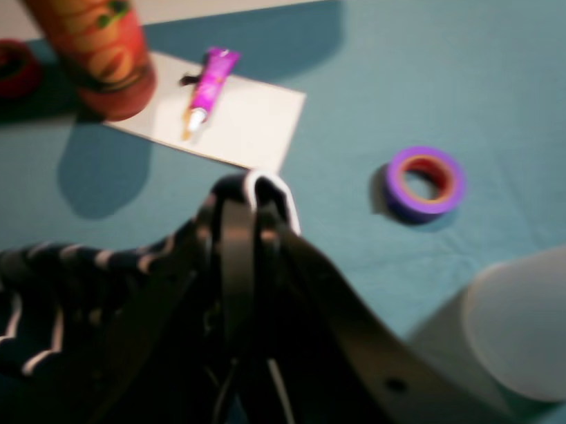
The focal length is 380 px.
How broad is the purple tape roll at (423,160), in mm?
about 51 millimetres
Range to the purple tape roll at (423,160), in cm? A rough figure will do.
about 25 centimetres
